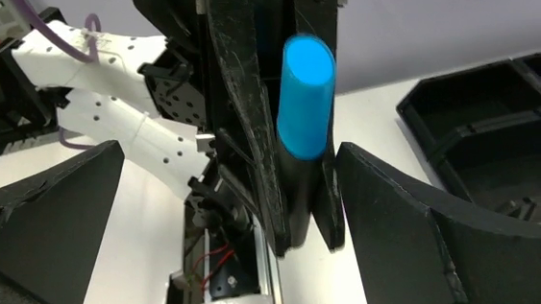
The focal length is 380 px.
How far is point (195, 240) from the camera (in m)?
0.574
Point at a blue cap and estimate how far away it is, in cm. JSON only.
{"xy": [308, 62], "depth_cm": 11.6}
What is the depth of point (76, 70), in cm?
38.5
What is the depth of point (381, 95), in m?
0.708
